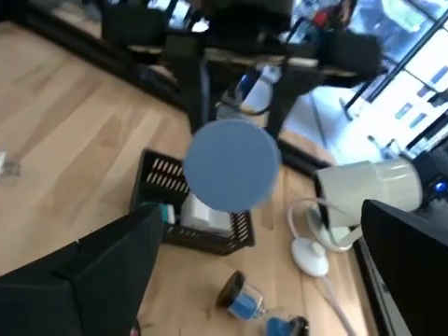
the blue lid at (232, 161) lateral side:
left
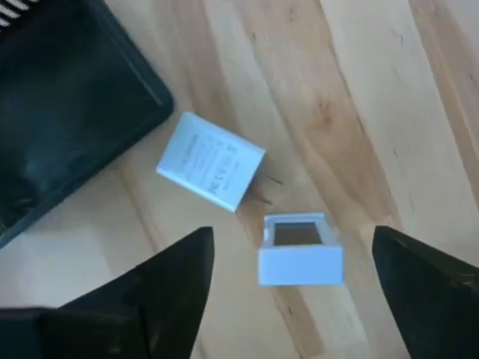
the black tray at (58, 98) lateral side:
left
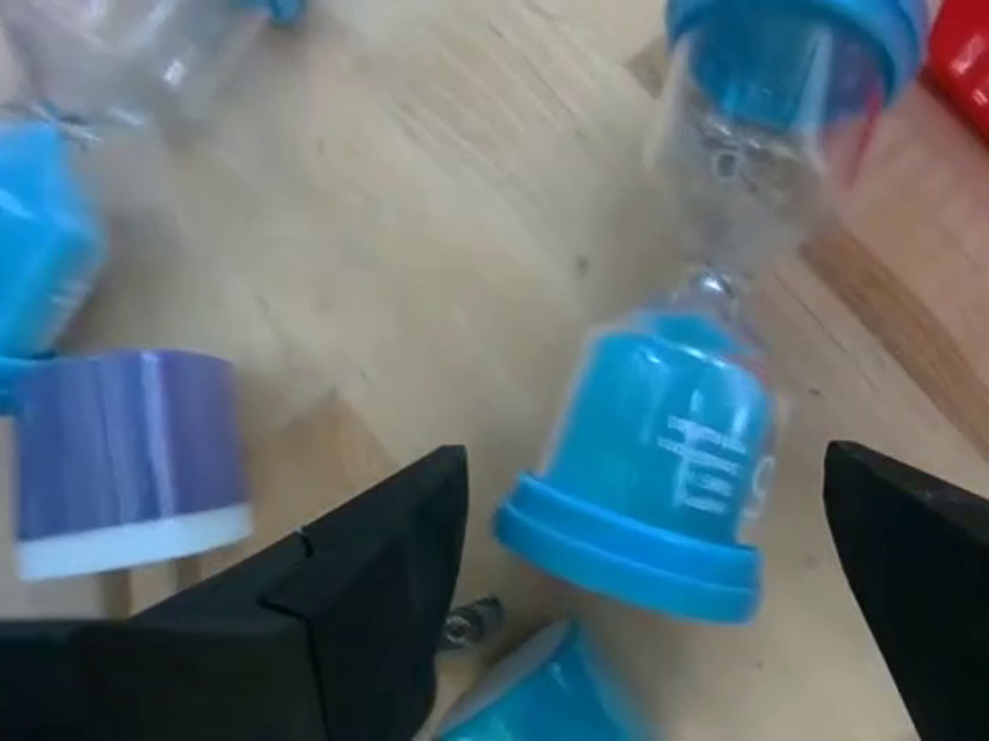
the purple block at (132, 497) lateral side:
left
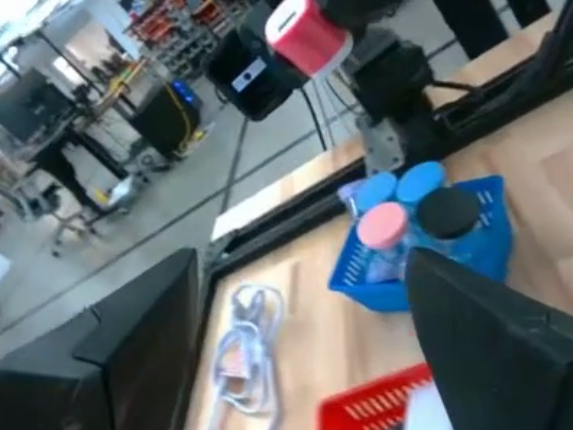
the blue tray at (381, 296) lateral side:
right
